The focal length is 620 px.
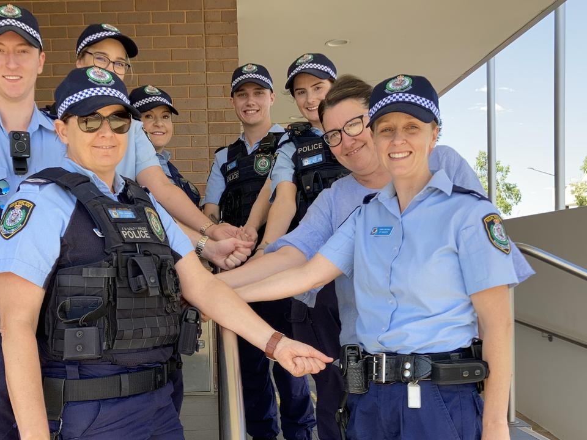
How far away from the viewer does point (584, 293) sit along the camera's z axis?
505cm

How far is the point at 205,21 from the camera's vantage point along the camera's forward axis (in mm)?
4974

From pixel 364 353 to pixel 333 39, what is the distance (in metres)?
6.63

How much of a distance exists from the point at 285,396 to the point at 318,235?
1.46 m

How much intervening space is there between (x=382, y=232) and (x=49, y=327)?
0.96m

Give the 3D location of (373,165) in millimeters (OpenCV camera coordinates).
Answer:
(295, -201, 2269)

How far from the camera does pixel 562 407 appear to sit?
552 centimetres

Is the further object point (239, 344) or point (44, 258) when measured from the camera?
point (239, 344)

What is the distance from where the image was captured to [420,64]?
363 inches

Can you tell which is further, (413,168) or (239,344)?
(239,344)

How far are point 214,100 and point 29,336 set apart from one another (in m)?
3.66

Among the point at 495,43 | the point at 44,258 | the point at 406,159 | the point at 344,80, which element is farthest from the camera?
the point at 495,43

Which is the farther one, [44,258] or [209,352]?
[209,352]

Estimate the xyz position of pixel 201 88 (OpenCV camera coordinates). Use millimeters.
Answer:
(-737, -1055, 4930)

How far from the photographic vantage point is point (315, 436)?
404 cm

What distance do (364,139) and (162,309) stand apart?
1011mm

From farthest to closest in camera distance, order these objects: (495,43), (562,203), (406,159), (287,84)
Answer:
(495,43) > (562,203) > (287,84) > (406,159)

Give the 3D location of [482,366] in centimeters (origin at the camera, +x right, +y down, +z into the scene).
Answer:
(50, 38, 163)

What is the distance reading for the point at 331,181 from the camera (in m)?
2.74

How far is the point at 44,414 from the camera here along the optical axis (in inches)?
58.7

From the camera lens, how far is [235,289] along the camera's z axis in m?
2.15

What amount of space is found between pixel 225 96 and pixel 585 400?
3.84m

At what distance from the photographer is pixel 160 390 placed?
168 cm
